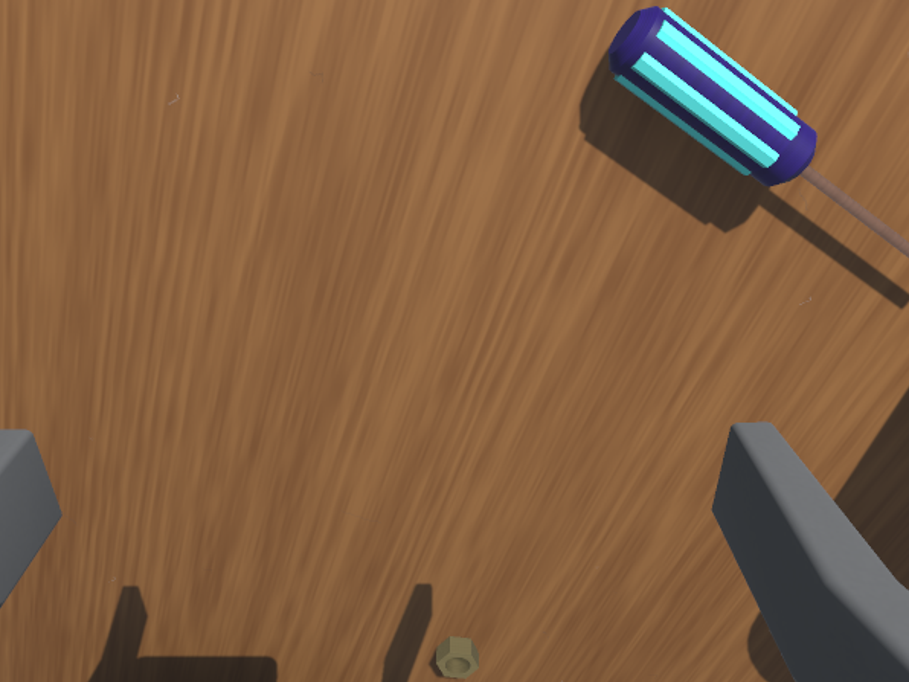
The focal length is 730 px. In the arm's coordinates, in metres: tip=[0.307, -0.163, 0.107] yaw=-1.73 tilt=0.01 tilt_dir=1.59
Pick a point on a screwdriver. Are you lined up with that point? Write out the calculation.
Screwdriver: pixel (723, 107)
Going straight down, the gripper lands at: (414, 209)
Error right in the image ≈ 0.079 m
Error up in the image ≈ 0.032 m
Image right, in the arm's axes = (cos(yaw), sin(yaw)) = (cos(-1.73), sin(-1.73)) = (-0.159, -0.987)
Image up, in the arm's axes = (-sin(yaw), cos(yaw)) = (0.987, -0.159)
Move = error right * image right + error up * image up = 0.079 * (-0.159, -0.987) + 0.032 * (0.987, -0.159) = (0.019, -0.083) m
New position = tip + move = (0.307, -0.163) + (0.019, -0.083) = (0.326, -0.246) m
Distance to move = sqrt(0.019^2 + (-0.083)^2) = 0.085 m
Lined up (within 0.02 m)? 0.085 >= 0.02, so no
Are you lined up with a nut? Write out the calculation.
Nut: pixel (458, 656)
Going straight down, the gripper lands at: (414, 209)
Error right in the image ≈ 0.013 m
Error up in the image ≈ -0.192 m
Image right, in the arm's axes = (cos(yaw), sin(yaw)) = (cos(-1.73), sin(-1.73)) = (-0.159, -0.987)
Image up, in the arm's axes = (-sin(yaw), cos(yaw)) = (0.987, -0.159)
Move = error right * image right + error up * image up = 0.013 * (-0.159, -0.987) + (-0.192) * (0.987, -0.159) = (-0.192, 0.018) m
New position = tip + move = (0.307, -0.163) + (-0.192, 0.018) = (0.115, -0.145) m
Distance to move = sqrt((-0.192)^2 + 0.018^2) = 0.193 m
Lined up (within 0.02 m)? 0.193 >= 0.02, so no
